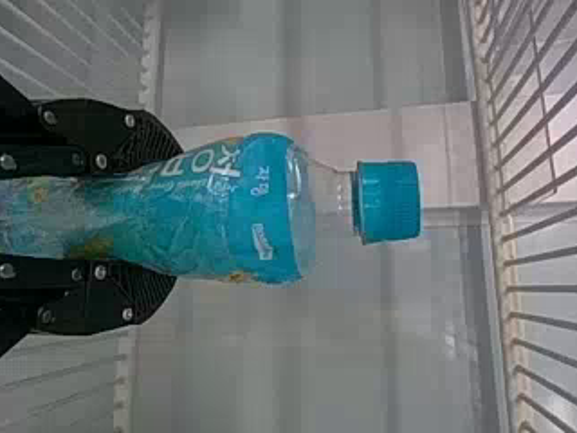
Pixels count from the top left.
The depth offset of the surface at (154, 381) relative to the blue-capped bottle at pixel (262, 213) is 7.6 inches.
From the viewpoint of this photo, the surface at (494, 141) is 10.8 inches away.
The picture puts the surface at (31, 215) at a depth of 6.2 inches.
The surface at (428, 69) is more remote from the camera than the surface at (49, 127) by 7.9 inches.
